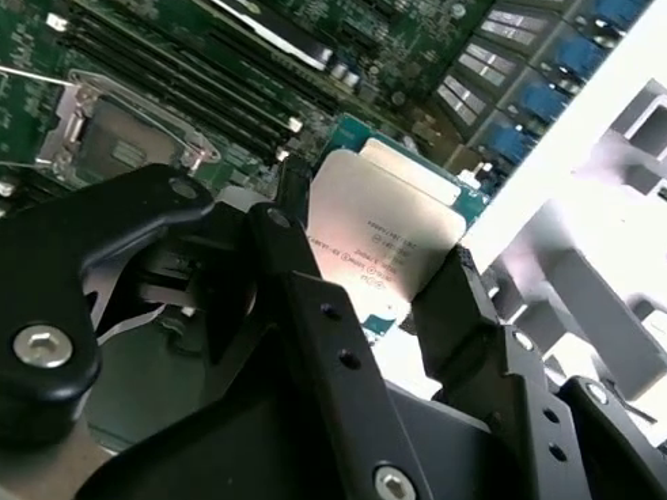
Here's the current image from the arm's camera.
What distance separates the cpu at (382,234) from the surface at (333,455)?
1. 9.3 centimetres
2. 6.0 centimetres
1
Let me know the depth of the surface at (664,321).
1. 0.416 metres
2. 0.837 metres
1
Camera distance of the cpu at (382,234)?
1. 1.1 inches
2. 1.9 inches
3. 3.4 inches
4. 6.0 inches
4
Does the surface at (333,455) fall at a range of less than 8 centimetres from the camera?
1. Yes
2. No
1
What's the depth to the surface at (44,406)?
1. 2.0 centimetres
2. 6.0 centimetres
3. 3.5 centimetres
2
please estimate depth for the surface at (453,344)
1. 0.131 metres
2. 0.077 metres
1
